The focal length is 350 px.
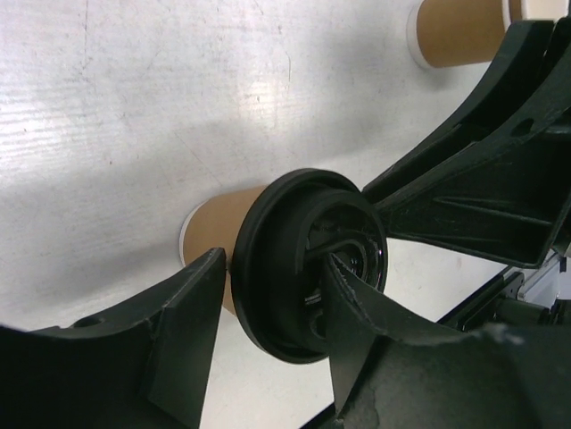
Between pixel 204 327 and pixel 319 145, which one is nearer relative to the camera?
pixel 204 327

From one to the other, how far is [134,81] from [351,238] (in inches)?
5.76

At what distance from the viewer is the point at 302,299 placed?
0.451 feet

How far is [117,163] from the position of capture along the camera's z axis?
0.193m

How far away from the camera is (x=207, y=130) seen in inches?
8.77

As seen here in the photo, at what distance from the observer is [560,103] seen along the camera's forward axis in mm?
131

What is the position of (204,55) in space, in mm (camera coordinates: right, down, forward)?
(-49, -101, 217)

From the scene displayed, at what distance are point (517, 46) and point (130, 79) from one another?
198 millimetres

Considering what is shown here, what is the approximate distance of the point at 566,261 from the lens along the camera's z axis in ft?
2.202

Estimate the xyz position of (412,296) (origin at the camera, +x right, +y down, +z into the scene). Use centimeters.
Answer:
(14.1, 8.5, 38.1)

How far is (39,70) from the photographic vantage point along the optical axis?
168 millimetres

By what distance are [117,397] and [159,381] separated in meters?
0.016

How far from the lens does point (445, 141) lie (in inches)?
7.12

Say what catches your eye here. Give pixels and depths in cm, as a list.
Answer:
- black lid [285, 269]: 13.6 cm

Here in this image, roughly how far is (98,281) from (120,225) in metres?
0.033

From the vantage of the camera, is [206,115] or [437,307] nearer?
[206,115]

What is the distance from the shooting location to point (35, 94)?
0.168m
